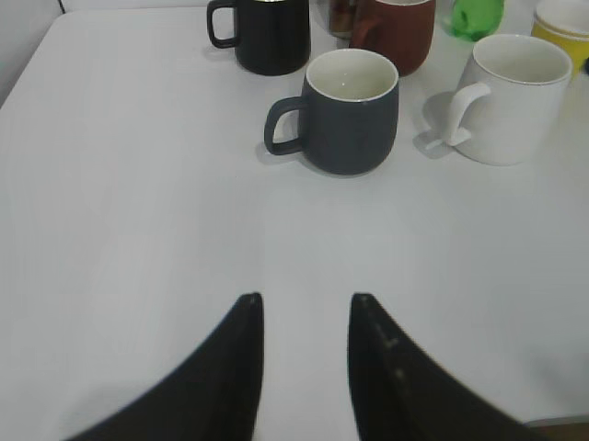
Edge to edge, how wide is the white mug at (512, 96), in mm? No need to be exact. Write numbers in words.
Eighty-six millimetres
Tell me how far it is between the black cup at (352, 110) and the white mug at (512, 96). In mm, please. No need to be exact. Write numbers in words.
One hundred thirty-two millimetres
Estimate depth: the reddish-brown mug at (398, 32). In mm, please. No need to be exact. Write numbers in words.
Four hundred seventy-four millimetres
